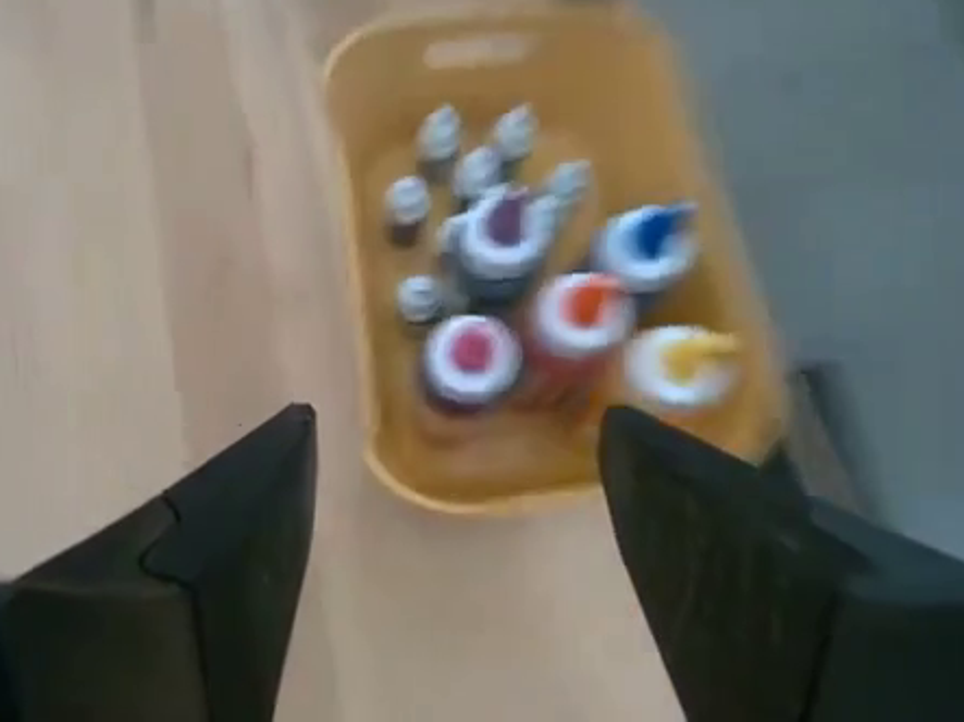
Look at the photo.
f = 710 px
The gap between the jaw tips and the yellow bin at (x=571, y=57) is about 251 mm.
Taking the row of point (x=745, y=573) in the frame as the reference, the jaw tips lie above it.
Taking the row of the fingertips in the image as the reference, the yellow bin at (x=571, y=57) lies above it.
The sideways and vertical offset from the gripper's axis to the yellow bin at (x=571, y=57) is 72 mm right and 56 mm up.
